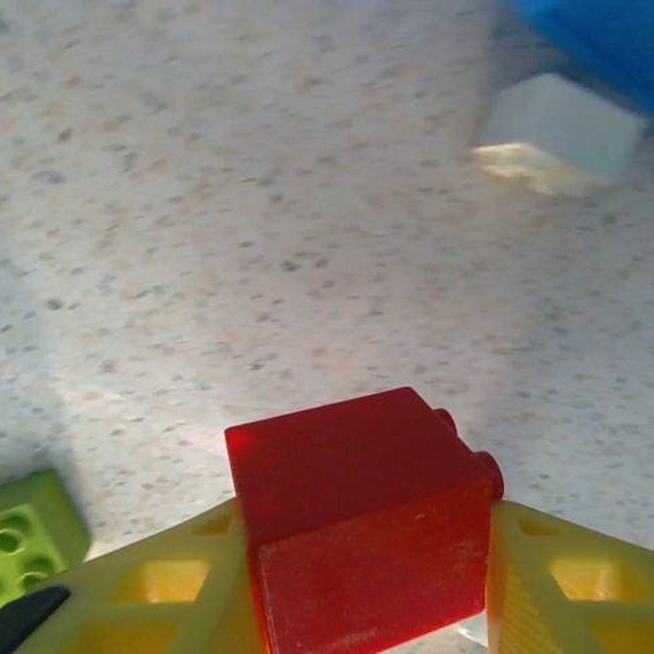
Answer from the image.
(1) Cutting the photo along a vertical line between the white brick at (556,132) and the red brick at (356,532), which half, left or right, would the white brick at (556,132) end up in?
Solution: right
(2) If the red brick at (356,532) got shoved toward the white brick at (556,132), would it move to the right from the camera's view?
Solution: yes
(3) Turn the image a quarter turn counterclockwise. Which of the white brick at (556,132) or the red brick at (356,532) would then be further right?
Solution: the red brick
